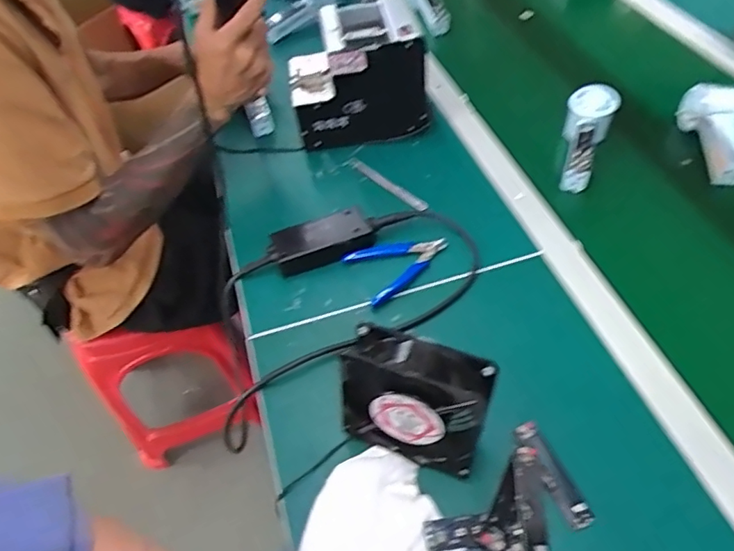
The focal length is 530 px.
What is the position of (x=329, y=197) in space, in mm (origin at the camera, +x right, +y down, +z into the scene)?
(-53, -111, 759)

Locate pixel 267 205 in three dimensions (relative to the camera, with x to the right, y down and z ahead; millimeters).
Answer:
(-144, -101, 767)

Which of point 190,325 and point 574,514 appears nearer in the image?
point 574,514

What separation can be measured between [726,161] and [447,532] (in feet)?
1.875

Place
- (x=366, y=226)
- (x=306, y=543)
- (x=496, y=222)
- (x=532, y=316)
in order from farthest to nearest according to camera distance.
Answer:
1. (x=496, y=222)
2. (x=366, y=226)
3. (x=532, y=316)
4. (x=306, y=543)

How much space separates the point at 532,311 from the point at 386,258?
17.5cm

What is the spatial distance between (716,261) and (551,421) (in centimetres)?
37.9

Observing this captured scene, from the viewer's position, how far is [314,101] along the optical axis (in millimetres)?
723

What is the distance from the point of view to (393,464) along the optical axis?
473 millimetres

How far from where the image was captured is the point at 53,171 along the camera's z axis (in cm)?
57.9

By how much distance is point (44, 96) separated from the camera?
55.8 cm

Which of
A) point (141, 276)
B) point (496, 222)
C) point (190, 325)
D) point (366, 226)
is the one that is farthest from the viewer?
point (190, 325)

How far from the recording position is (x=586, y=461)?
514 mm

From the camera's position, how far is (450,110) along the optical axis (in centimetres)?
83.4

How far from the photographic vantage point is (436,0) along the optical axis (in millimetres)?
966

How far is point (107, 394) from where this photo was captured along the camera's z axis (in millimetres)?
1086

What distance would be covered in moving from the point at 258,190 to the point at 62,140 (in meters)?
0.261

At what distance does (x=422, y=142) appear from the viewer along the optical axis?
0.781m

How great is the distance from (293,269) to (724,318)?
57.8 centimetres

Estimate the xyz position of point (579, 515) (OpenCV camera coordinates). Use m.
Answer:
(0.178, 0.200, 0.444)

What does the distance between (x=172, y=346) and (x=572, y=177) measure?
30.16 inches

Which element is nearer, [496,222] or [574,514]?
[574,514]
